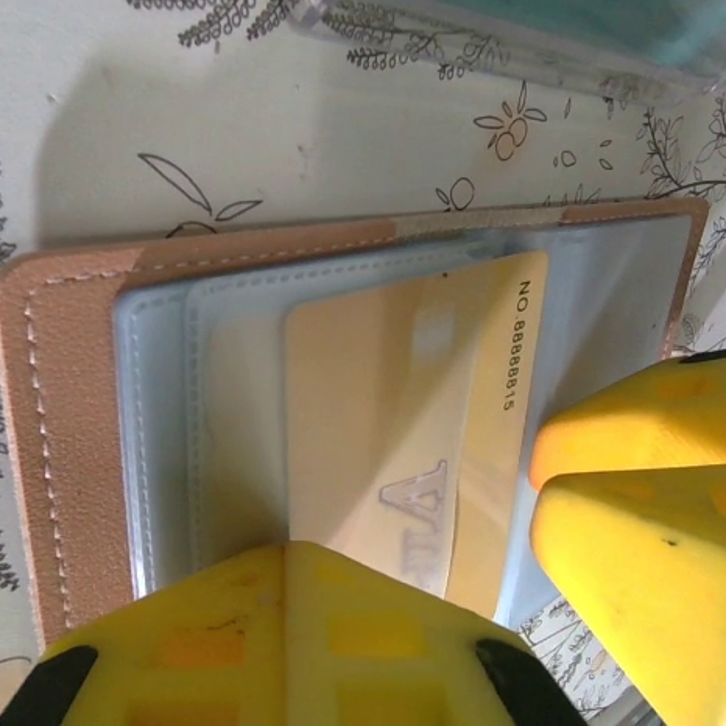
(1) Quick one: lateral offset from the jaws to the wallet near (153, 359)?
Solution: 1.7 centimeters left
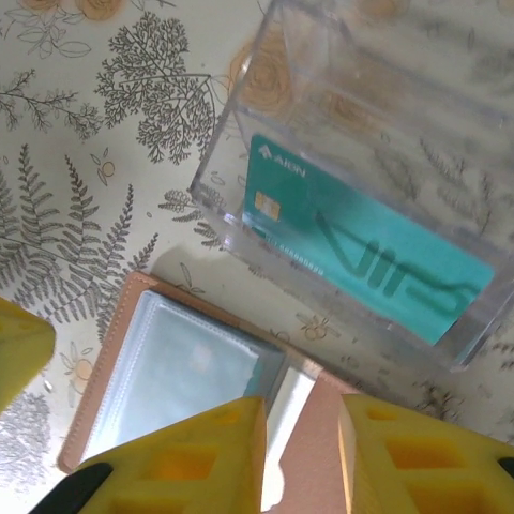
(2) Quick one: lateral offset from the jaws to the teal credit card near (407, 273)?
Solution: 3.4 centimeters right
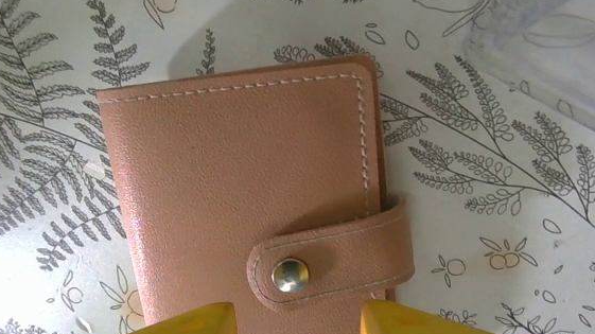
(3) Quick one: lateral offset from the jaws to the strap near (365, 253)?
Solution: 1.8 centimeters right
